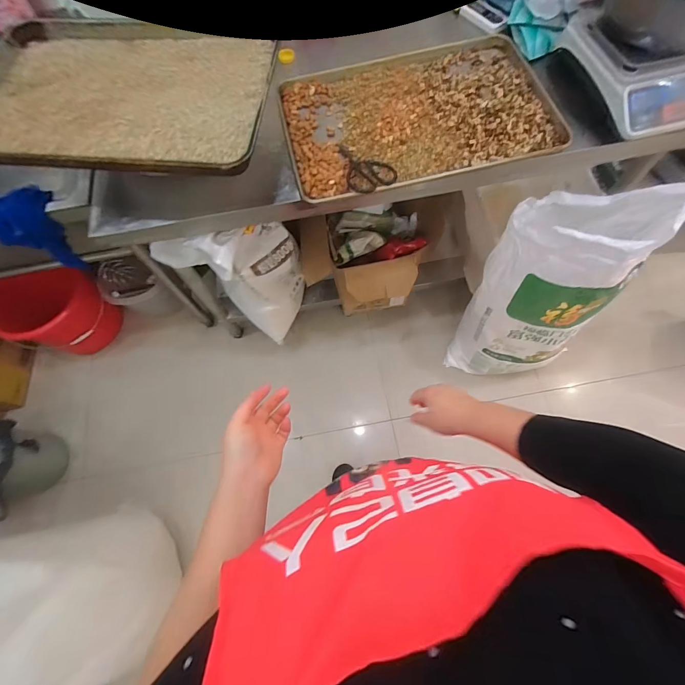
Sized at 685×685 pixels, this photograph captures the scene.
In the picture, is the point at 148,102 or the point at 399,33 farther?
the point at 399,33

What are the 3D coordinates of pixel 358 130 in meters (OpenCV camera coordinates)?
(0.036, -0.492, 0.830)

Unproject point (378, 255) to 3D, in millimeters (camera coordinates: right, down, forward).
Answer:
(113, -274, 1121)

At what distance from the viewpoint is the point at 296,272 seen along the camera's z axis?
1.182m

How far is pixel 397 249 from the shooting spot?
3.485 feet

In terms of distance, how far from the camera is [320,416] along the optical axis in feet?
4.613

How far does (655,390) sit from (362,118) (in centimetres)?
151.1

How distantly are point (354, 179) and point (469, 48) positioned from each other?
1.683 ft

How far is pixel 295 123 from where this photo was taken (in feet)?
2.785

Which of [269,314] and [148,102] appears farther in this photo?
[269,314]

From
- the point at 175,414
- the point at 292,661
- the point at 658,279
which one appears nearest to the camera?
the point at 292,661

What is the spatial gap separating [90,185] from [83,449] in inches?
40.07

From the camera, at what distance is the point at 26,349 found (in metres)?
1.491

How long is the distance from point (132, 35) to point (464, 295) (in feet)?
4.200

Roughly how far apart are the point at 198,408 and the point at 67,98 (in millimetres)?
1050

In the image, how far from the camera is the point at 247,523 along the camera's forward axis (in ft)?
1.268

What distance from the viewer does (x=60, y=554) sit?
932 mm

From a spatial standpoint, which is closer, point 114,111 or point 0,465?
point 114,111

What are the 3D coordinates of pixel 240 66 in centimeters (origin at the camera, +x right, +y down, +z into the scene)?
(-20.5, -55.8, 72.3)

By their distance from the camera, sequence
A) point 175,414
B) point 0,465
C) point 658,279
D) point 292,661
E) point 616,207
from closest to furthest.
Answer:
point 292,661 < point 616,207 < point 0,465 < point 175,414 < point 658,279

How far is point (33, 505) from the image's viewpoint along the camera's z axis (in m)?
1.210

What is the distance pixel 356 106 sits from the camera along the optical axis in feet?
2.828

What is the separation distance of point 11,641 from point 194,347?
0.972 m
